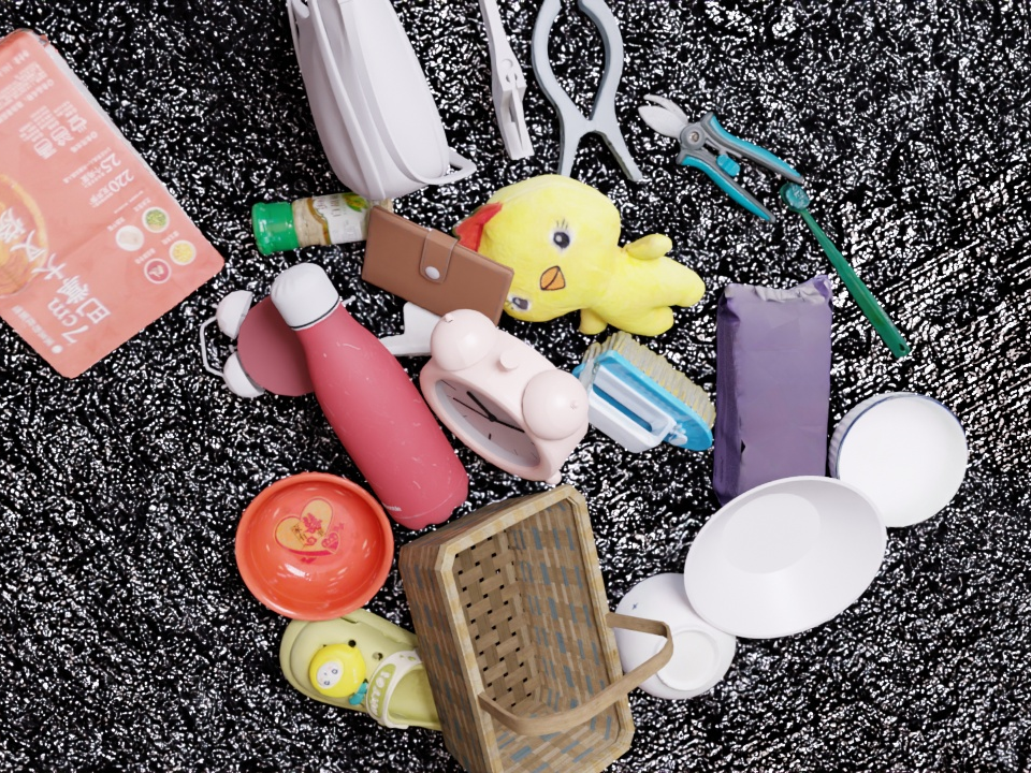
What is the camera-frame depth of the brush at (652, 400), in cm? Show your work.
Opposite edges: (582, 358), (710, 447)
Real size across the line of sight ~ 13.1 cm
Size in pixels = sqrt((710 - 582)**2 + (447 - 358)**2) = 156 px
Focal length ~ 990 px
Distance from the camera = focal length * real size / size in pixels = 990 * 13.1 / 156 = 83.1 cm
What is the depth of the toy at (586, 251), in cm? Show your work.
Opposite edges: (484, 204), (670, 328)
Real size across the line of sight ~ 18.0 cm
Size in pixels = sqrt((670 - 484)**2 + (328 - 204)**2) = 224 px
Distance from the camera = focal length * real size / size in pixels = 990 * 18.0 / 224 = 79.6 cm
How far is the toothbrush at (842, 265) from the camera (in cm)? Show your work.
Opposite edges: (786, 183), (902, 357)
Real size across the line of sight ~ 18.2 cm
Size in pixels = sqrt((902 - 786)**2 + (357 - 183)**2) = 209 px
Distance from the camera = focal length * real size / size in pixels = 990 * 18.2 / 209 = 86.2 cm
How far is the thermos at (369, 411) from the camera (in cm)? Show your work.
Opposite edges: (285, 269), (443, 522)
Real size across the line of sight ~ 23.4 cm
Size in pixels = sqrt((443 - 285)**2 + (522 - 269)**2) = 298 px
Distance from the camera = focal length * real size / size in pixels = 990 * 23.4 / 298 = 77.7 cm
